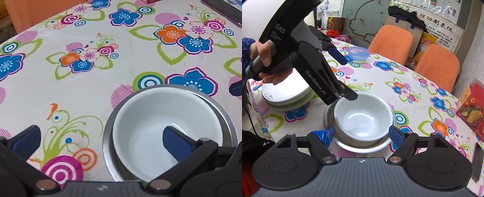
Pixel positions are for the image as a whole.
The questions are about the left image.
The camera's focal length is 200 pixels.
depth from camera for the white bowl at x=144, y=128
23.0 centimeters.
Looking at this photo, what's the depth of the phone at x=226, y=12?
41.9 centimeters.
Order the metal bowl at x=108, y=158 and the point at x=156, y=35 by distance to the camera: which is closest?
The metal bowl at x=108, y=158.
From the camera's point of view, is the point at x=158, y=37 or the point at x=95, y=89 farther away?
The point at x=158, y=37.
